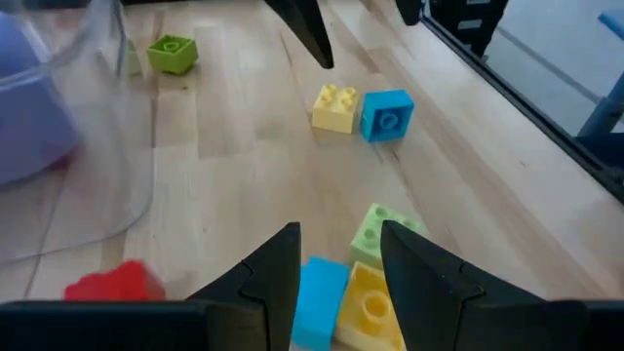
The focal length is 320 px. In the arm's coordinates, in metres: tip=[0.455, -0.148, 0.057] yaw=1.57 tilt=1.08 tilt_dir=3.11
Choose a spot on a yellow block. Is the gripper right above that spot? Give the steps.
Yellow block: at (370, 307)
Going straight down, the gripper lands at: (334, 281)
Error right in the picture ≈ 0.017 m
Error up in the picture ≈ -0.008 m
Picture right, in the arm's axes = (cos(yaw), sin(yaw)) = (cos(1.57), sin(1.57)) = (0.001, 1.000)
Picture up, in the arm's axes = (-sin(yaw), cos(yaw)) = (-1.000, 0.001)
Move = error right × picture right + error up × picture up = 0.017 × (0.001, 1.000) + (-0.008) × (-1.000, 0.001) = (0.008, 0.017) m
Goal = tip + move = (0.455, -0.148) + (0.008, 0.017) = (0.463, -0.131) m
Length of the move = √(0.008² + 0.017²) = 0.019 m
Lined up (within 0.02 m)? 0.019 < 0.02, so yes
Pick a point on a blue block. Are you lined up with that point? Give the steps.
Blue block: at (320, 292)
Going straight down, the gripper lands at: (334, 281)
Error right in the picture ≈ -0.006 m
Error up in the picture ≈ -0.005 m
Picture right, in the arm's axes = (cos(yaw), sin(yaw)) = (cos(1.57), sin(1.57)) = (0.001, 1.000)
Picture up, in the arm's axes = (-sin(yaw), cos(yaw)) = (-1.000, 0.001)
Move = error right × picture right + error up × picture up = -0.006 × (0.001, 1.000) + (-0.005) × (-1.000, 0.001) = (0.005, -0.006) m
Goal = tip + move = (0.455, -0.148) + (0.005, -0.006) = (0.460, -0.154) m
Length of the move = √(0.005² + (-0.006)²) = 0.008 m
Lined up (within 0.02 m)? 0.008 < 0.02, so yes
